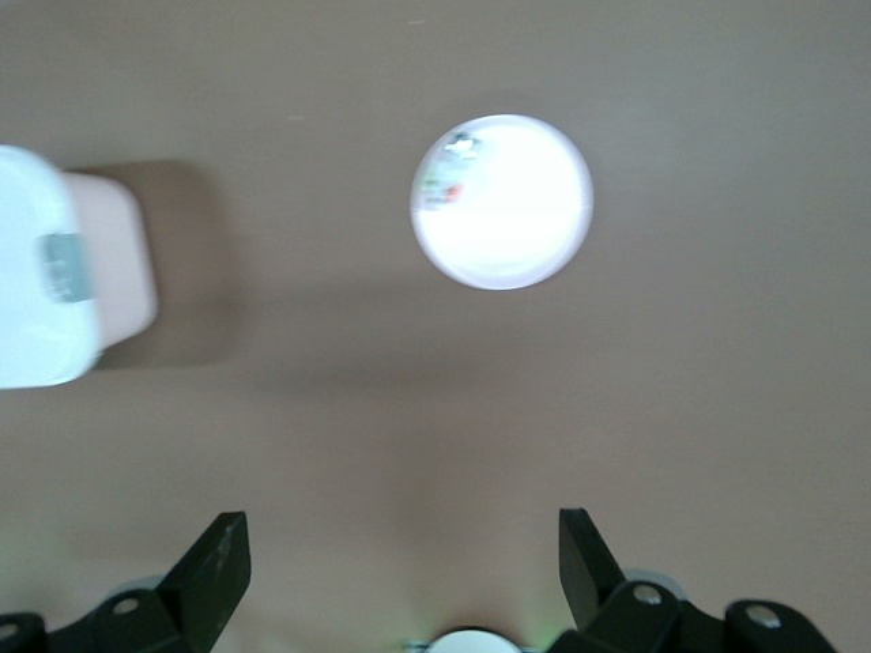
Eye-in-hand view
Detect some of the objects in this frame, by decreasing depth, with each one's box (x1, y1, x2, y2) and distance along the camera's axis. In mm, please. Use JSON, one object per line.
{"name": "white round object", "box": [411, 116, 593, 290], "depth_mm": 578}
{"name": "white round lid", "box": [0, 146, 99, 389], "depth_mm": 524}
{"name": "white plastic container", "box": [0, 146, 157, 389], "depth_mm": 508}

